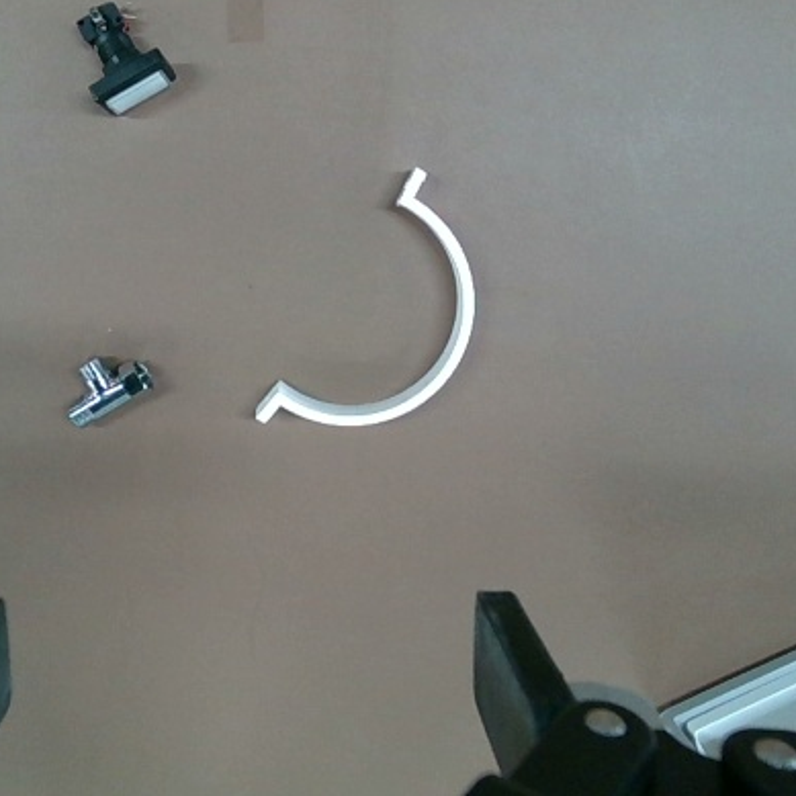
[request] Say the depth of the small metal fitting seen at (107, 391). (Unit: cm) No need to be exact. Leave out the unit.
[reply] 52
[request] For the next grasp on the small metal fitting seen at (107, 391), shift left or shift right?
[reply] left
[request] Is it a move to the right to line the TCP up with the white curved strip seen at (455, 340)?
[reply] yep
[request] How far should I advance the hand so its fingertips are level with the white curved strip seen at (455, 340)? (Unit: cm) No need to be exact. Leave out the unit.
[reply] 36
